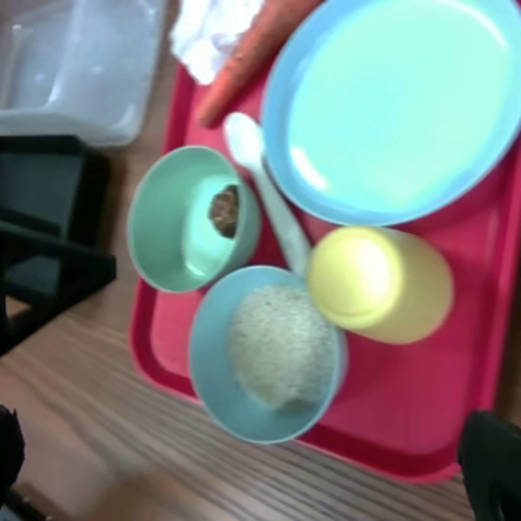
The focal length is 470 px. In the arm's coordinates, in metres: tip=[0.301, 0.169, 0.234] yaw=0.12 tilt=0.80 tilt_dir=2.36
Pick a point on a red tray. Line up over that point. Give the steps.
Red tray: at (413, 388)
Spot straight below the gripper: (445, 371)
Offset right in the image ≈ -0.021 m
Offset up in the image ≈ -0.012 m
Image right, in the arm's axes = (cos(yaw), sin(yaw)) = (cos(0.12), sin(0.12)) = (0.993, 0.120)
Image up, in the arm's axes = (-sin(yaw), cos(yaw)) = (-0.120, 0.993)
Move = offset right × image right + offset up × image up = -0.021 × (0.993, 0.120) + (-0.012) × (-0.120, 0.993) = (-0.019, -0.014) m
Target = tip + move = (0.301, 0.169) + (-0.019, -0.014) = (0.282, 0.155) m
Length of the move = √((-0.019)² + (-0.014)²) = 0.024 m
Lined up already (within 0.02 m)? 0.024 ≥ 0.02, so no
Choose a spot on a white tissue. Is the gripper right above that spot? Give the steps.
White tissue: at (214, 20)
Spot straight below the gripper: (445, 371)
Offset right in the image ≈ -0.168 m
Offset up in the image ≈ 0.296 m
Image right, in the arm's axes = (cos(yaw), sin(yaw)) = (cos(0.12), sin(0.12)) = (0.993, 0.120)
Image up, in the arm's axes = (-sin(yaw), cos(yaw)) = (-0.120, 0.993)
Move = offset right × image right + offset up × image up = -0.168 × (0.993, 0.120) + 0.296 × (-0.120, 0.993) = (-0.202, 0.274) m
Target = tip + move = (0.301, 0.169) + (-0.202, 0.274) = (0.099, 0.443) m
Length of the move = √((-0.202)² + 0.274²) = 0.340 m
Lined up (within 0.02 m)? 0.340 ≥ 0.02, so no
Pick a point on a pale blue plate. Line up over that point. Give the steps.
Pale blue plate: at (404, 74)
Spot straight below the gripper: (445, 371)
Offset right in the image ≈ -0.013 m
Offset up in the image ≈ 0.206 m
Image right, in the arm's axes = (cos(yaw), sin(yaw)) = (cos(0.12), sin(0.12)) = (0.993, 0.120)
Image up, in the arm's axes = (-sin(yaw), cos(yaw)) = (-0.120, 0.993)
Move = offset right × image right + offset up × image up = -0.013 × (0.993, 0.120) + 0.206 × (-0.120, 0.993) = (-0.038, 0.203) m
Target = tip + move = (0.301, 0.169) + (-0.038, 0.203) = (0.263, 0.372) m
Length of the move = √((-0.038)² + 0.203²) = 0.207 m
Lined up already (within 0.02 m)? 0.207 ≥ 0.02, so no
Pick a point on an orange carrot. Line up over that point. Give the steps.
Orange carrot: at (259, 42)
Spot straight below the gripper: (445, 371)
Offset right in the image ≈ -0.119 m
Offset up in the image ≈ 0.255 m
Image right, in the arm's axes = (cos(yaw), sin(yaw)) = (cos(0.12), sin(0.12)) = (0.993, 0.120)
Image up, in the arm's axes = (-sin(yaw), cos(yaw)) = (-0.120, 0.993)
Move = offset right × image right + offset up × image up = -0.119 × (0.993, 0.120) + 0.255 × (-0.120, 0.993) = (-0.149, 0.239) m
Target = tip + move = (0.301, 0.169) + (-0.149, 0.239) = (0.152, 0.408) m
Length of the move = √((-0.149)² + 0.239²) = 0.282 m
Lined up already (within 0.02 m)? 0.282 ≥ 0.02, so no
